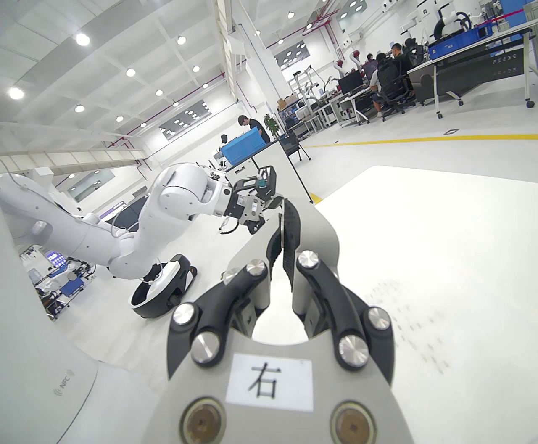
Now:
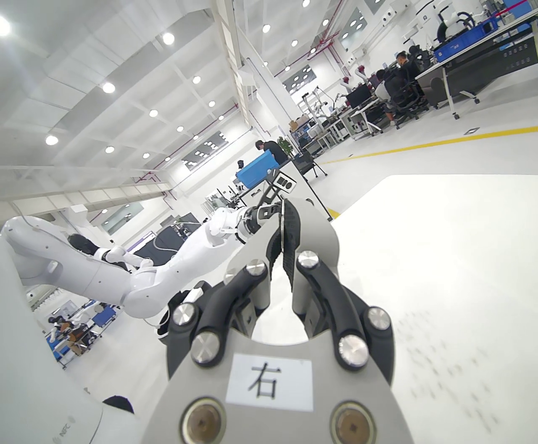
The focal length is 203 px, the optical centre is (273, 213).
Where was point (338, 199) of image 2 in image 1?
[321, 184]
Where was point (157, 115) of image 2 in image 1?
[134, 75]
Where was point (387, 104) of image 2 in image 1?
[377, 94]
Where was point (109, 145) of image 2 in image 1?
[79, 103]
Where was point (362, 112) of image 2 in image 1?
[352, 99]
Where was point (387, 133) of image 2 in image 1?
[373, 123]
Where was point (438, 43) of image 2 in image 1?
[433, 39]
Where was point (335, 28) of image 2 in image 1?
[334, 6]
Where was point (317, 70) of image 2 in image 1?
[312, 47]
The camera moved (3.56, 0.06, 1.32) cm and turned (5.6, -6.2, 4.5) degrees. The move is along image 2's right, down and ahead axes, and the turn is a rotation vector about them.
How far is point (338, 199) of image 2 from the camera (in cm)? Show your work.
Match in image 1: (321, 184)
Lens distortion: small
Without the rotation = (321, 184) rotated by (-5.6, 6.2, -4.5) degrees = (343, 199)
Disparity in x = 343 − 338 = 5 px, too small to triangulate
Estimated depth ≈ 289.4 cm
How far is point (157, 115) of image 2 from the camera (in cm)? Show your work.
Match in image 1: (134, 75)
Lens distortion: too large to triangulate
Estimated depth ≈ 440.5 cm
